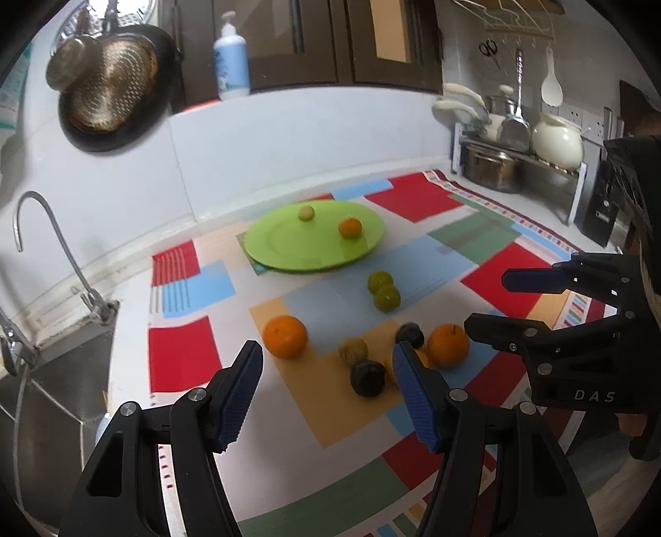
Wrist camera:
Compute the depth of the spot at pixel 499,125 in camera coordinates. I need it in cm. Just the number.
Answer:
45.8
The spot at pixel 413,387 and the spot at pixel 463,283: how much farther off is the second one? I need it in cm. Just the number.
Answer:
20.3
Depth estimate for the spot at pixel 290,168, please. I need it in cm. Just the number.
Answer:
45.9
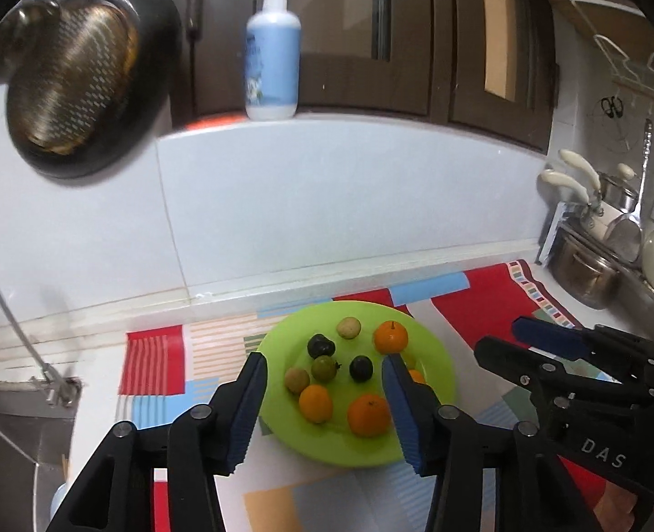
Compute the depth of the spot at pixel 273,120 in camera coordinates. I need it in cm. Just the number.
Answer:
26.5
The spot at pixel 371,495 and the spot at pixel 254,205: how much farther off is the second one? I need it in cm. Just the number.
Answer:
12.5
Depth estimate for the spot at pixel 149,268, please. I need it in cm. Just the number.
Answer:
29.1
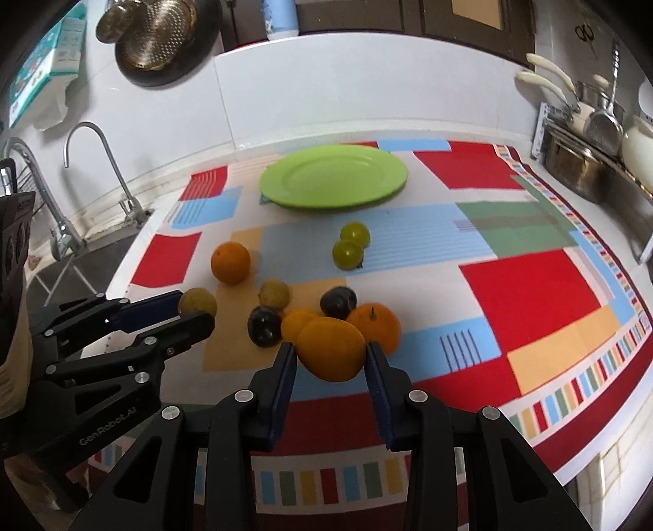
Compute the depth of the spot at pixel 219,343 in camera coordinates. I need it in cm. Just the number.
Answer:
19.3
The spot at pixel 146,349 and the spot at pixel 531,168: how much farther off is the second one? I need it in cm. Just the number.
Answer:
29.6
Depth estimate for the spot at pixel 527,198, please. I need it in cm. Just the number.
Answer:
30.5
